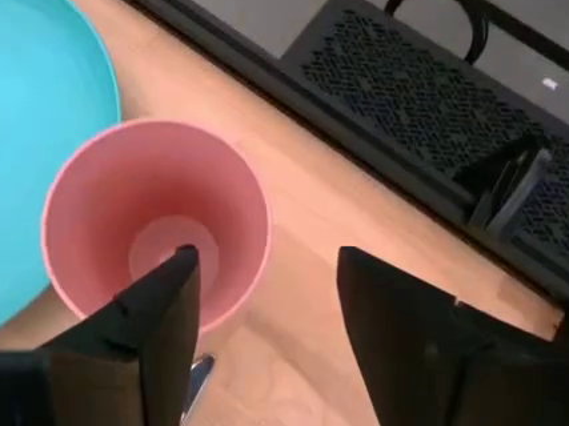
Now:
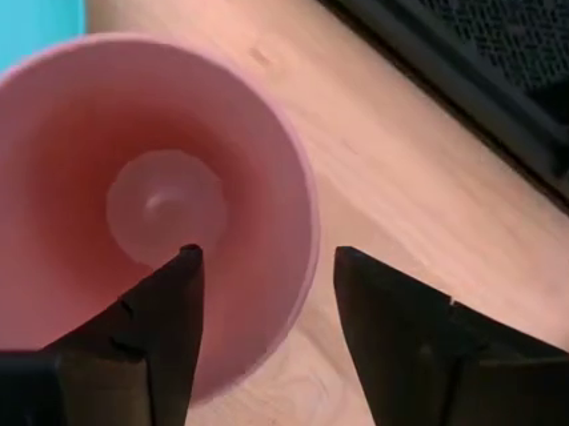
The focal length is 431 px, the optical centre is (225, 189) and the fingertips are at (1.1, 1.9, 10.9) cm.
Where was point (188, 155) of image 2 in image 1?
[189, 218]
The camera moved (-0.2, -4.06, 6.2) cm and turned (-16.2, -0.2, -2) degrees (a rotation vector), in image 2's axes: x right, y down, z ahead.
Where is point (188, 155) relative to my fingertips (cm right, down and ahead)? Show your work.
Match in image 1: (189, 218)
Lens distortion: small
Corrected for the turn = (189, 218) rotated by (16.2, 0.2, 2) degrees = (191, 93)
Parallax in y = 93 - 155 = -62 px
Pixels from centre = 93 - 189 = -96 px
Depth = (focal length * move down - pixels from centre * move ahead) / parallax = (431 * (-4.06) - (-96) * 6.2) / (-62) = (-1749.86 - (-595.2)) / (-62) = -1154.66 / (-62) = 18.6 cm
Right of the camera = (x - centre x) * depth / focal length = (188 - 225) * 18.6 / 431 = -1.6 cm
Down from the camera = (y - centre y) * depth / focal length = (155 - 189) * 18.6 / 431 = -1.5 cm
From the fingertips = (right, down, depth) - fingertips = (-1.6, -1.5, 18.6) - (1.1, 1.9, 10.9) = (-2.7, -3.4, 7.7) cm
Would closing now pinch that exact spot? no
